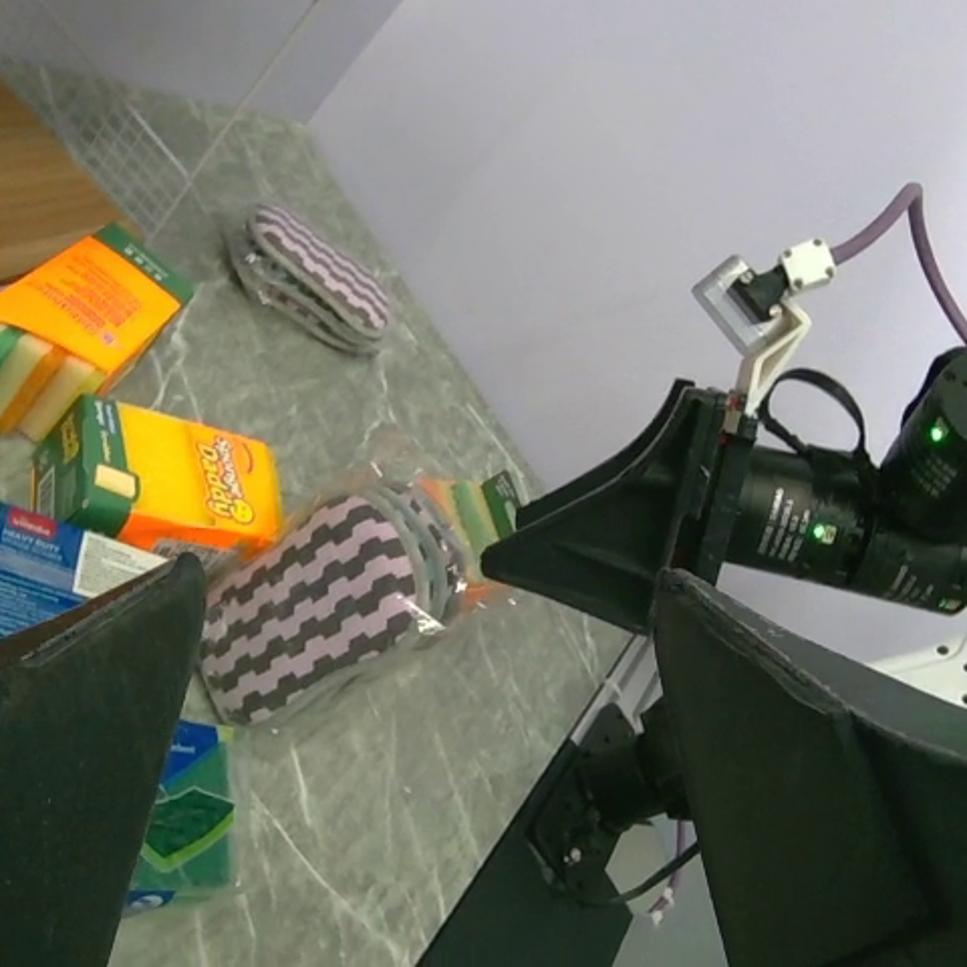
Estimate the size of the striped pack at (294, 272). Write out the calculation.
Physical size ≈ 14.8 cm
Opposite edges: (240, 230), (380, 338)
Apparent size = √((380 - 240)² + (338 - 230)²) = 177 px
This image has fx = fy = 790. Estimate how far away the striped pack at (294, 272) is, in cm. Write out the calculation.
Depth = focal length · physical size / apparent size = 790 · 14.8 / 177 = 66.1 cm
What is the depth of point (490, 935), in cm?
50.6
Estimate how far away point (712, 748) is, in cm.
11.7
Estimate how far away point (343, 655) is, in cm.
40.2
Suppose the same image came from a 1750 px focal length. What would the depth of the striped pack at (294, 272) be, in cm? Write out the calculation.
Depth = focal length · physical size / apparent size = 1750 · 14.8 / 177 = 146.3 cm
